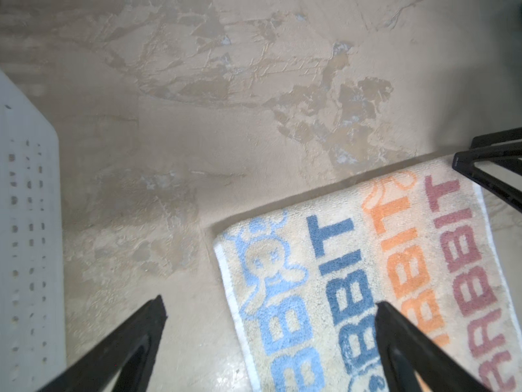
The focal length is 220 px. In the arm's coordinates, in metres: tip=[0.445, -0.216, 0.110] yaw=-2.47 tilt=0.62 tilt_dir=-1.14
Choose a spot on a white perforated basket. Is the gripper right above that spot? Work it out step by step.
White perforated basket: pixel (16, 328)
Going straight down, the gripper lands at: (248, 270)
Offset right in the image: about -0.114 m
Offset up in the image: about -0.009 m
Image right, in the arm's axes = (cos(yaw), sin(yaw)) = (cos(-2.47), sin(-2.47)) = (-0.783, -0.622)
Image up, in the arm's axes = (-sin(yaw), cos(yaw)) = (0.622, -0.783)
Move = offset right * image right + offset up * image up = -0.114 * (-0.783, -0.622) + (-0.009) * (0.622, -0.783) = (0.084, 0.078) m
Target = tip + move = (0.445, -0.216) + (0.084, 0.078) = (0.529, -0.138) m
Distance to move = sqrt(0.084^2 + 0.078^2) = 0.115 m
Lined up (within 0.02 m)? 0.115 >= 0.02, so no
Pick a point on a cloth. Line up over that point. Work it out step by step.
Cloth: pixel (392, 238)
Going straight down, the gripper lands at: (248, 270)
Offset right in the image: about 0.138 m
Offset up in the image: about 0.022 m
Image right, in the arm's axes = (cos(yaw), sin(yaw)) = (cos(-2.47), sin(-2.47)) = (-0.783, -0.622)
Image up, in the arm's axes = (-sin(yaw), cos(yaw)) = (0.622, -0.783)
Move = offset right * image right + offset up * image up = 0.138 * (-0.783, -0.622) + 0.022 * (0.622, -0.783) = (-0.094, -0.103) m
Target = tip + move = (0.445, -0.216) + (-0.094, -0.103) = (0.351, -0.319) m
Distance to move = sqrt((-0.094)^2 + (-0.103)^2) = 0.139 m
Lined up already (within 0.02 m)? 0.139 >= 0.02, so no
